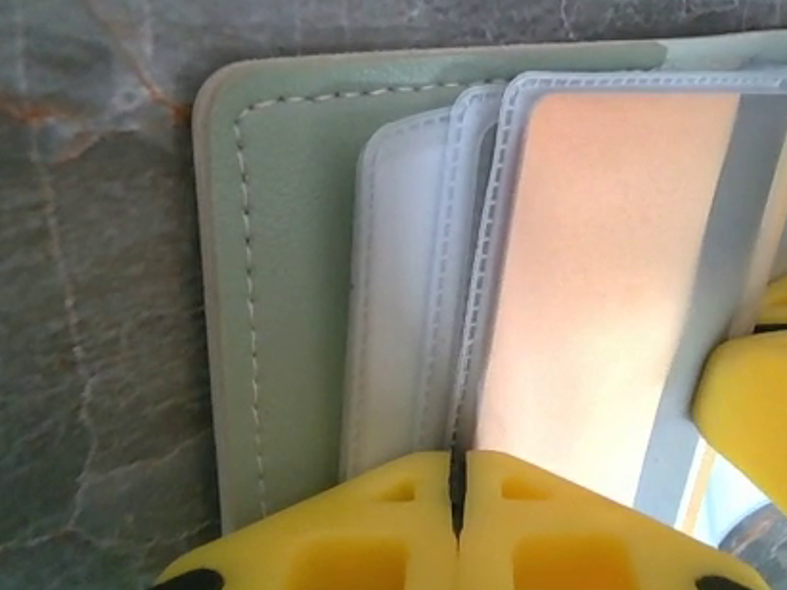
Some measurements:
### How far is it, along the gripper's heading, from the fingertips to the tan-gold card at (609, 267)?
~17 mm.

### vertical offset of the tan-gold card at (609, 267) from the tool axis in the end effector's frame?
Up 22 mm.

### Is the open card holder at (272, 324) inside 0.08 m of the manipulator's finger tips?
Yes.

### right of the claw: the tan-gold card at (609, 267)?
Yes.

